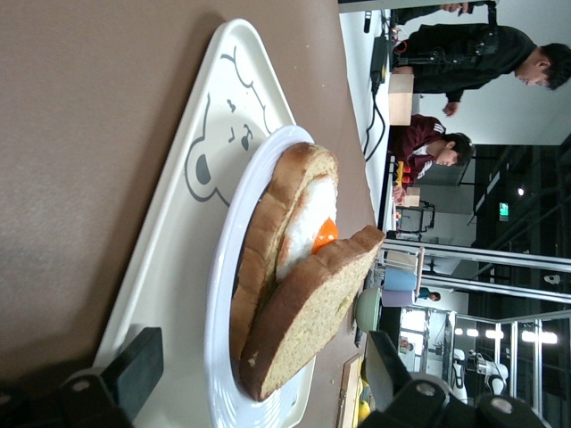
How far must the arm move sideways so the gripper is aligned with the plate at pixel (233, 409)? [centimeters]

The side offset from the fingertips to the plate at pixel (233, 409) works out to 2.0 cm to the left.

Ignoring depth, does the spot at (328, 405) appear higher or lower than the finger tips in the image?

In the image, the spot at (328, 405) appears lower than the finger tips.

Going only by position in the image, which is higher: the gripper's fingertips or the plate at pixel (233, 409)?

The gripper's fingertips are higher in the image.

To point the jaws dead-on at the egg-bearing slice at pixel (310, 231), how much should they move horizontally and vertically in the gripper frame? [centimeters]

The in-plane displacement from the gripper axis to the egg-bearing slice at pixel (310, 231) amounts to 2.4 cm to the right and 4.8 cm up.

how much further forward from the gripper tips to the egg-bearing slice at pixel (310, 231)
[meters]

Projected onto the approach axis, the distance from the fingertips to the egg-bearing slice at pixel (310, 231) comes to 0.067 m.

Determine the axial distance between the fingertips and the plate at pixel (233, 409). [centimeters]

The approach-axis offset between the TCP and the plate at pixel (233, 409) is 1.9 cm.

